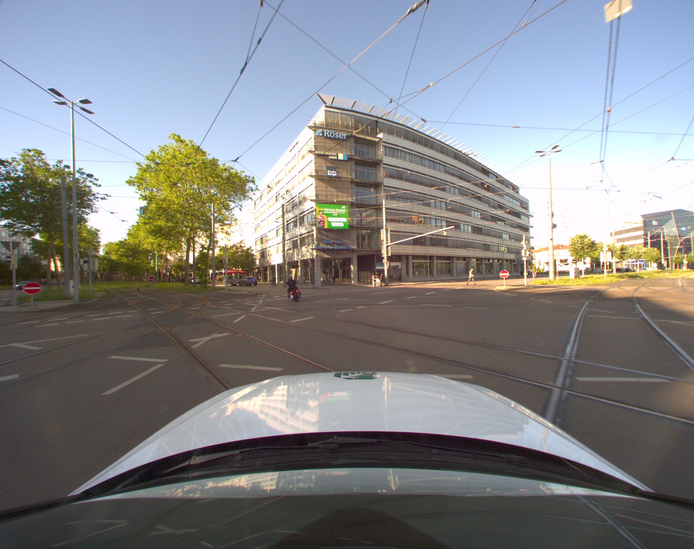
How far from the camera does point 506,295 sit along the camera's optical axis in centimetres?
1484

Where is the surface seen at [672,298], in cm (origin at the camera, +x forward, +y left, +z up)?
(1147, -1416, -111)

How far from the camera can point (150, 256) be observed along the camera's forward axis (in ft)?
214

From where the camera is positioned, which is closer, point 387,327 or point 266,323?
point 387,327

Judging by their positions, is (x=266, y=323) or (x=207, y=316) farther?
(x=207, y=316)

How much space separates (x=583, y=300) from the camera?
11714 mm

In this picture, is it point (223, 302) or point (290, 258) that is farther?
point (290, 258)

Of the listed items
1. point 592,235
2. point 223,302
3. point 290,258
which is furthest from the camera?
point 290,258

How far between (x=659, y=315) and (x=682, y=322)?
1.10 m

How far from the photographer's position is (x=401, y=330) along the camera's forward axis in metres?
6.54

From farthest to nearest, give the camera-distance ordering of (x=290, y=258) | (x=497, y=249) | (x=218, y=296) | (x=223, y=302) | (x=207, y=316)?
(x=497, y=249) > (x=290, y=258) > (x=218, y=296) > (x=223, y=302) > (x=207, y=316)

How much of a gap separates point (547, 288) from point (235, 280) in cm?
4291

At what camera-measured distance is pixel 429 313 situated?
9.01 meters

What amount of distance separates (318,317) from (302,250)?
31894 millimetres

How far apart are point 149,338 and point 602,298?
17943 mm

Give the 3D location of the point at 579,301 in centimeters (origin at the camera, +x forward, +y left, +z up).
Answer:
(1141, -999, -124)

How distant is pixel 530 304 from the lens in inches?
426

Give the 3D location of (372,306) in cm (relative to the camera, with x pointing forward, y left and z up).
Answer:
(1157, -92, -146)

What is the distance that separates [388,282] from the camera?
115ft

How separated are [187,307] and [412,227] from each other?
112ft

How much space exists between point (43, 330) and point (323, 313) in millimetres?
8208

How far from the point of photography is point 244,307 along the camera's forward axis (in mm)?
12175

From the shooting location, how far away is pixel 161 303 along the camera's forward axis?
1571 centimetres
